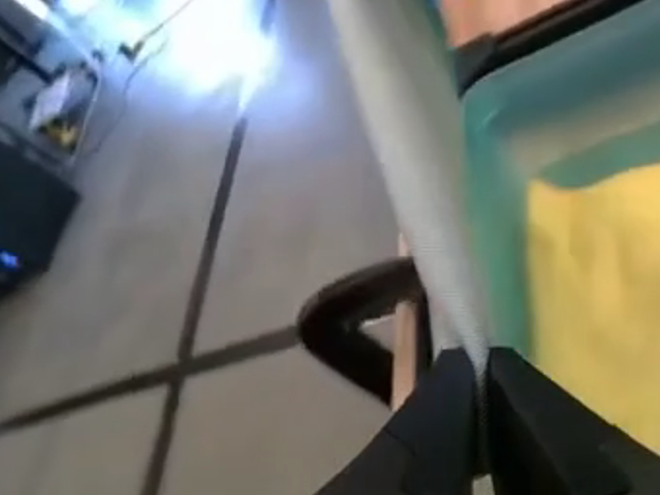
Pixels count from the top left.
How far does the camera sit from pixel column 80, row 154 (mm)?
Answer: Looks like 3596 millimeters.
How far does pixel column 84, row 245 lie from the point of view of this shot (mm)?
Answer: I'd say 2957 millimeters.
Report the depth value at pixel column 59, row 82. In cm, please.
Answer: Somewhere near 379.3 centimeters.
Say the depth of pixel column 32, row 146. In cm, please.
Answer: Roughly 337.5 centimeters.
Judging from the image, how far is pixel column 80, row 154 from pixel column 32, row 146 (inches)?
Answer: Roughly 10.5 inches.
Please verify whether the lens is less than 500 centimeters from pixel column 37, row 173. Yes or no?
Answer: Yes.
